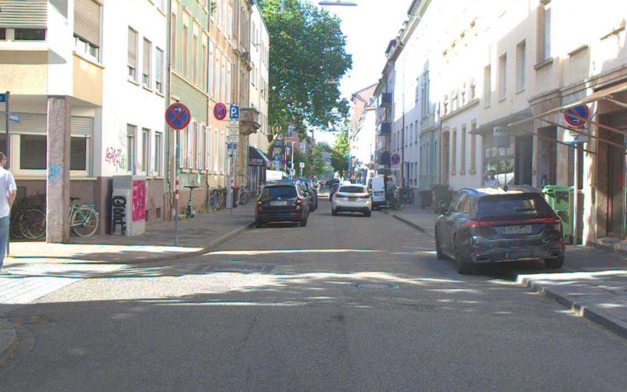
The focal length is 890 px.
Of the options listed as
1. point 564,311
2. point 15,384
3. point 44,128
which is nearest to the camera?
point 15,384

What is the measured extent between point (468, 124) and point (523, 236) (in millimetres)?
24287

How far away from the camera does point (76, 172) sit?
878 inches

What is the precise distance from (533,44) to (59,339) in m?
19.9

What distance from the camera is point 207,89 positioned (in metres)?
40.7

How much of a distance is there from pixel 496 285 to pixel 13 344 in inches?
307

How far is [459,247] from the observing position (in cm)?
1574

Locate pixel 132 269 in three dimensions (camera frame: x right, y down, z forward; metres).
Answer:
(-3.00, 1.16, 14.99)

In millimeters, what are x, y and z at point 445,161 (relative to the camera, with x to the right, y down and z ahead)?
(6944, -1735, 46617)

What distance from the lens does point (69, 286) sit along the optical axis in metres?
12.4

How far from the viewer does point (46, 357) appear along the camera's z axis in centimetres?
775

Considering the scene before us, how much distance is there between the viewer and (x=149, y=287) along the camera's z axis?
40.6 feet

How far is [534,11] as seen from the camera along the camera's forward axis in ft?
83.5

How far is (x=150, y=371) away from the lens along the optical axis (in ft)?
23.4

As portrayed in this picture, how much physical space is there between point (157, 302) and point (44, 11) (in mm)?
10719

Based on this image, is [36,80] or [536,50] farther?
[536,50]

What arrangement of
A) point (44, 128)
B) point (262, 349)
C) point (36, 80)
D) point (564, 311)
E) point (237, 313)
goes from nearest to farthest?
point (262, 349), point (237, 313), point (564, 311), point (36, 80), point (44, 128)

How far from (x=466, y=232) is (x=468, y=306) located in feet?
13.3

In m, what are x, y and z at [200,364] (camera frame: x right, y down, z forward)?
(-0.93, 1.32, 7.41)

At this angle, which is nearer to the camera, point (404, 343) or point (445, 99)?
point (404, 343)

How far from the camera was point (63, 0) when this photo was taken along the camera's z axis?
63.7ft

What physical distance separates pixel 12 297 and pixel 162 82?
19.7 m

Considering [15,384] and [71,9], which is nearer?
[15,384]
